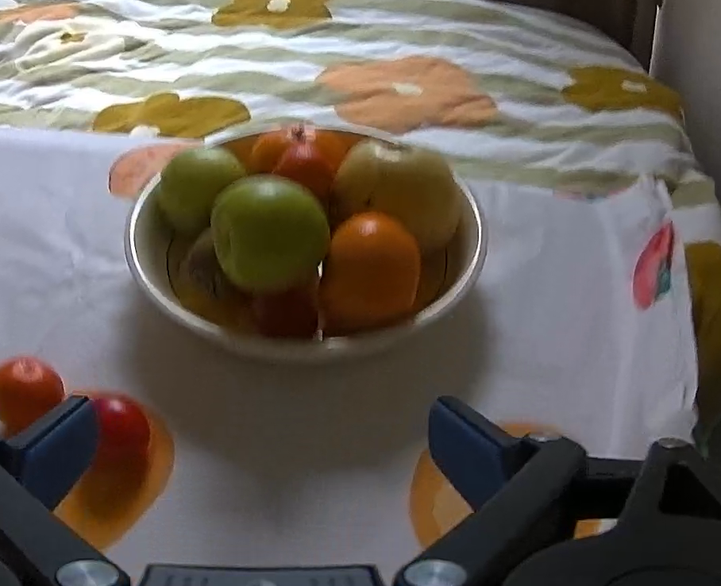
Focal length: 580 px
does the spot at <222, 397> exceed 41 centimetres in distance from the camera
No
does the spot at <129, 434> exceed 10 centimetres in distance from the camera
Yes
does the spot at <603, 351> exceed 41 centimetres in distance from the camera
No
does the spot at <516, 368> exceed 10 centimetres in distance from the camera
Yes
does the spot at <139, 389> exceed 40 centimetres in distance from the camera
No
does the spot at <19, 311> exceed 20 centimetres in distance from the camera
Yes
